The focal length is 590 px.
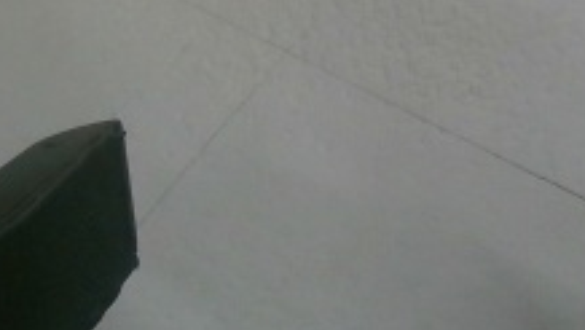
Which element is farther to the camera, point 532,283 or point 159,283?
point 159,283

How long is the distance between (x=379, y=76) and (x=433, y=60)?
17 millimetres

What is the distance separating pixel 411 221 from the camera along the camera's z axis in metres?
0.15

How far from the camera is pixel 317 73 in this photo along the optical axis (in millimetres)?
176

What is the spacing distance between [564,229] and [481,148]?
0.03 metres

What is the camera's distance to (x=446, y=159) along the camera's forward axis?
0.16 meters

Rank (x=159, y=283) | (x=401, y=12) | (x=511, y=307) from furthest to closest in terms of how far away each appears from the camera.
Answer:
1. (x=401, y=12)
2. (x=159, y=283)
3. (x=511, y=307)

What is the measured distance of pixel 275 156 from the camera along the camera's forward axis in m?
0.17

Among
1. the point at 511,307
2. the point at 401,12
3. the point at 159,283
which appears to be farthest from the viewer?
the point at 401,12

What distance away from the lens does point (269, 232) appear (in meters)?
0.16

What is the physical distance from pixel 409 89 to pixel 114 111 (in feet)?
0.30

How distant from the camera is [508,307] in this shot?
5.38 inches

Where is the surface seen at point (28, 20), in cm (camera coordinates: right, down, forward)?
(-9.1, -5.1, 21.1)

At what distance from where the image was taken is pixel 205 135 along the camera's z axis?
175mm

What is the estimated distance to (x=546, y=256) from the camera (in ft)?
0.46

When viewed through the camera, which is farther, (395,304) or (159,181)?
(159,181)

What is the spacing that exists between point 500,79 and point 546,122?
0.02 meters

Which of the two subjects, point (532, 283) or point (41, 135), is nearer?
point (532, 283)

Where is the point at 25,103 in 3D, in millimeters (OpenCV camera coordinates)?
(-83, -20, 194)

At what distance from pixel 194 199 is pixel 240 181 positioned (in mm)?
13

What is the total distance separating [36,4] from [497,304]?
0.600ft

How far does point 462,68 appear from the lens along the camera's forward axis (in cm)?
16.7

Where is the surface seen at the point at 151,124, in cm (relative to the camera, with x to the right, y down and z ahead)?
(-4.1, -1.3, 18.1)
